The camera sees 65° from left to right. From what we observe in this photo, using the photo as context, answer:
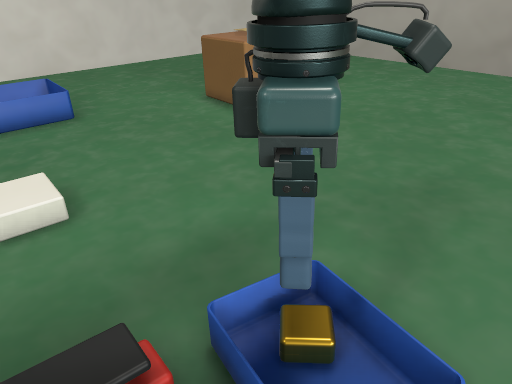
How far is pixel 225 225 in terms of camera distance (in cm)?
58.6

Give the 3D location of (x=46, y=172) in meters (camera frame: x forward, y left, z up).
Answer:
(0.777, 0.402, 0.037)

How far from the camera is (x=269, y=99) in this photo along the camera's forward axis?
0.740 feet

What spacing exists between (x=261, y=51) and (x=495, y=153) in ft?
2.34

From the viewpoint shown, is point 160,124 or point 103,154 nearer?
point 103,154

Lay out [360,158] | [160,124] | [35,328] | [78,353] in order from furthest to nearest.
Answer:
[160,124] → [360,158] → [35,328] → [78,353]

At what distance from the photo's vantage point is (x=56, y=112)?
1056 mm

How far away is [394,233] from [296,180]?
0.37 meters

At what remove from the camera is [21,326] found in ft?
1.39

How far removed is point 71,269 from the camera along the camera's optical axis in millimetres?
506

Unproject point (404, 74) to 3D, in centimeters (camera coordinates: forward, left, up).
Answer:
(146.1, -53.6, 42.4)

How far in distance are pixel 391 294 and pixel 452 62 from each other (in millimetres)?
3679

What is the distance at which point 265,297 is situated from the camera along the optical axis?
409 millimetres

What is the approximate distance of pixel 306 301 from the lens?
43.8 cm

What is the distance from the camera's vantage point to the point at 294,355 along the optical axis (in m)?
0.36

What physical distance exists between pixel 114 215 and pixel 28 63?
3928mm

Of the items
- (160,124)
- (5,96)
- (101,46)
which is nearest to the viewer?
(160,124)

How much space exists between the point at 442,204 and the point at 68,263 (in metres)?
0.54

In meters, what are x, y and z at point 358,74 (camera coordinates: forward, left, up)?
(1.486, -0.376, 0.431)

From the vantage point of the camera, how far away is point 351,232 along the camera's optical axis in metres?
0.56

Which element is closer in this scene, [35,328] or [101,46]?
[35,328]

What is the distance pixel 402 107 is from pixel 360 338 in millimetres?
846

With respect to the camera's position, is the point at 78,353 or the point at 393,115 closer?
the point at 78,353
